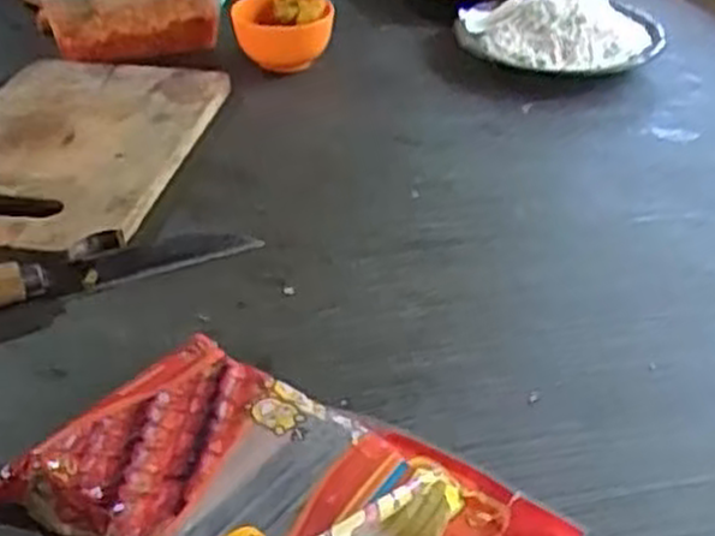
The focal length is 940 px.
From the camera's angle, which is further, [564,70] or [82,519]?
[564,70]

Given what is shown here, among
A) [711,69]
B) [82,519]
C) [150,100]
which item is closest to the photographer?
[82,519]

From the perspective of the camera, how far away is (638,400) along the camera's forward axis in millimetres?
498

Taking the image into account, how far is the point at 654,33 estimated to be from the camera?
87.3cm

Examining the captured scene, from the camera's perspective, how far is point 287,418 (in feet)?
1.479

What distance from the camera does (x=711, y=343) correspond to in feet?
1.751

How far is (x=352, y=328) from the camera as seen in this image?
554mm

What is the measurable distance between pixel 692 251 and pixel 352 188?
0.243 meters

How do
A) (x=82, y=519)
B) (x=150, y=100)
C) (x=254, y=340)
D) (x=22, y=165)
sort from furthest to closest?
(x=150, y=100) > (x=22, y=165) > (x=254, y=340) > (x=82, y=519)

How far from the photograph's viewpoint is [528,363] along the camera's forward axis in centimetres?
52.6

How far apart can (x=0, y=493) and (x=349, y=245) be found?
264 millimetres

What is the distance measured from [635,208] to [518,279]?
12.4 centimetres

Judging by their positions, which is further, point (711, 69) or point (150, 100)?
point (711, 69)

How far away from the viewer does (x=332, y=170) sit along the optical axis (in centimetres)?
74.0

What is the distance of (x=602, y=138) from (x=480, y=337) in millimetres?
280

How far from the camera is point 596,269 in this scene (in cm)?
59.2

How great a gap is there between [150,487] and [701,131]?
0.551 m

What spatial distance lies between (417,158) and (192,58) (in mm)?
255

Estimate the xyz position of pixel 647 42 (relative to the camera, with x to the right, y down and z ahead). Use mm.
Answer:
(262, -203, 864)

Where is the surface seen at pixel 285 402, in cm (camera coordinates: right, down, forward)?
(-3.5, 6.6, 46.0)

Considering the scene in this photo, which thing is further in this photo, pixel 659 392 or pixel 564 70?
pixel 564 70

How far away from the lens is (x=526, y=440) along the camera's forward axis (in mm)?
480

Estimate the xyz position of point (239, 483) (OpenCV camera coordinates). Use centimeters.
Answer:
(-5.3, 9.8, 42.4)
